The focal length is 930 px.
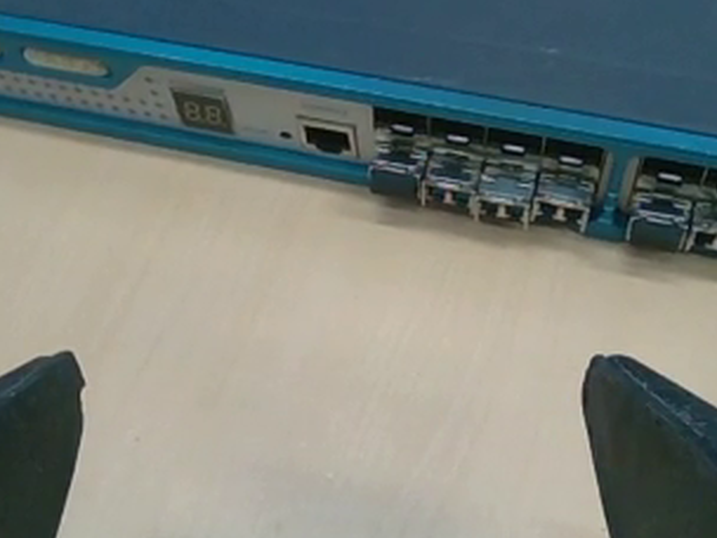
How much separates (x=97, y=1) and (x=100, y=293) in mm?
76

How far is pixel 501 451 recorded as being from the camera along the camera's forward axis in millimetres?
212

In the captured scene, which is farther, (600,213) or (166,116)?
(166,116)

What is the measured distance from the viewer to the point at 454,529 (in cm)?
20.4

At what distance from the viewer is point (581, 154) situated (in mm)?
220

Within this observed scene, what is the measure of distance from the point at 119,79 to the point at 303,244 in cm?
6.6

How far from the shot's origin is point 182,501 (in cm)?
21.3

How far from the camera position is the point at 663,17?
0.223 metres

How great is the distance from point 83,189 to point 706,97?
0.167m

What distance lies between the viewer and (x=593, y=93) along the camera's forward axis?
0.213m

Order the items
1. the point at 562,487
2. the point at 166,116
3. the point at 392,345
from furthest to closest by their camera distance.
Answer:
the point at 166,116, the point at 392,345, the point at 562,487

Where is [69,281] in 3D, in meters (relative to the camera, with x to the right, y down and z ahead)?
(-0.077, 0.004, 0.246)

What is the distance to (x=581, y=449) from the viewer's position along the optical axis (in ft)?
0.692

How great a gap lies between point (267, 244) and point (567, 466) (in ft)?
0.315

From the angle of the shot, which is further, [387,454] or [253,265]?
[253,265]

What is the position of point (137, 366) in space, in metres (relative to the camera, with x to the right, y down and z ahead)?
(-0.055, 0.025, 0.232)

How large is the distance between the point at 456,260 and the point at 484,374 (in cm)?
3.3

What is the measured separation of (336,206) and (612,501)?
13.2 cm

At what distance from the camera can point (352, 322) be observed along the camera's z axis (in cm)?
23.3

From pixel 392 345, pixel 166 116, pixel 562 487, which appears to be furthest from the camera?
pixel 166 116

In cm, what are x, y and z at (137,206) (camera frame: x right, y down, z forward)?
(-6.1, -1.7, 25.7)

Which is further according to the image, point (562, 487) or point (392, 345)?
point (392, 345)

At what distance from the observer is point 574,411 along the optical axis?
0.708ft
